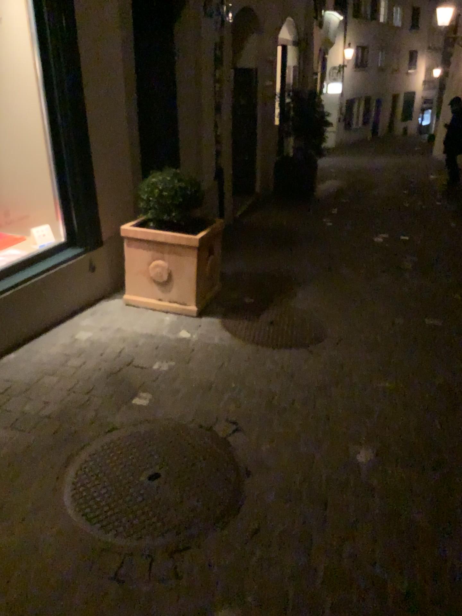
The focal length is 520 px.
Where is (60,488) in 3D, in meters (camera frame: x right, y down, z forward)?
(-0.64, 0.71, 1.95)

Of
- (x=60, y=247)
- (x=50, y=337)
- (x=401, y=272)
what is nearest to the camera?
(x=50, y=337)

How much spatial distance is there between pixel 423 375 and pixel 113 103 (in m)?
2.76

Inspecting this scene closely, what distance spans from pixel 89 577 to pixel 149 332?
5.72ft

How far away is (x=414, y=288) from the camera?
4.18 meters

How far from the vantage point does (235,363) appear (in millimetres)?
2896

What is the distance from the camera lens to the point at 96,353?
2.93m

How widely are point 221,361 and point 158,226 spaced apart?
3.40ft

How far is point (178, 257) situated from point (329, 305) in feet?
3.86

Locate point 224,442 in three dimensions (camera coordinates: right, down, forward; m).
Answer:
(-0.03, 0.61, 2.24)

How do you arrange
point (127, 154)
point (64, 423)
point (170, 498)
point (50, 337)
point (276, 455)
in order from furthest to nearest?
point (127, 154), point (50, 337), point (64, 423), point (276, 455), point (170, 498)

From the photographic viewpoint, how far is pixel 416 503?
6.30ft

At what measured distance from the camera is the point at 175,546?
1.72 m

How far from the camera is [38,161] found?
3562 millimetres

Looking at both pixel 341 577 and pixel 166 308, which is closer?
pixel 341 577

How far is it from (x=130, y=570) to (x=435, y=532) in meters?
1.05

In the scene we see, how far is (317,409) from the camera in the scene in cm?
249

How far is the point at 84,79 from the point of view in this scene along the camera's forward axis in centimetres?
330

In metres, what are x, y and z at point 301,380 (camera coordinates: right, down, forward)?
(0.38, 0.42, 2.75)

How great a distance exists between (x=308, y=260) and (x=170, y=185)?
1852 millimetres

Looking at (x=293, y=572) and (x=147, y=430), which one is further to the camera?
(x=147, y=430)

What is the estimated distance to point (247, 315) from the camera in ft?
11.6
